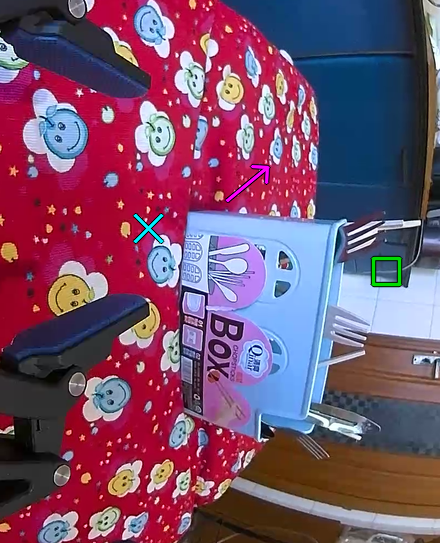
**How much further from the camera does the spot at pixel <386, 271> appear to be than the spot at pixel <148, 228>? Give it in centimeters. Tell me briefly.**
Approximately 125.0 cm.

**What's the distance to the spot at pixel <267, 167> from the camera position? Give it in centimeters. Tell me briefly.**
Estimated at 34.9 cm.

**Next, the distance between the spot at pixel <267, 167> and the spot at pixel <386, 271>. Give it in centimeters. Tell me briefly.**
Estimated: 133.8 cm.

